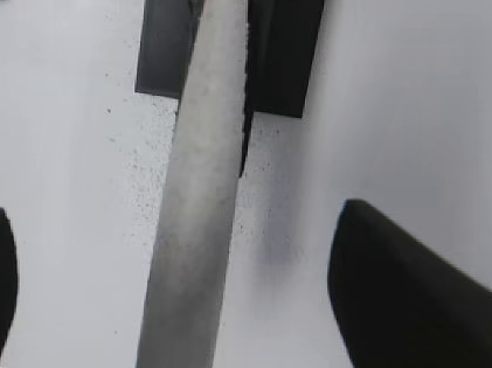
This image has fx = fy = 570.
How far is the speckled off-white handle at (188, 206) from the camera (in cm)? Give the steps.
Physical size ≈ 1.7 cm
Edge pixels: (162, 202), (234, 213)
Size in pixels = √((234 - 162)² + (213 - 202)²) = 73 px
Distance = focal length × physical size / size in pixels = 570 × 1.7 / 73 = 13.3 cm
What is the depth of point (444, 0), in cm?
24.8
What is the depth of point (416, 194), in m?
0.27
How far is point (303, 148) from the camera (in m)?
0.27
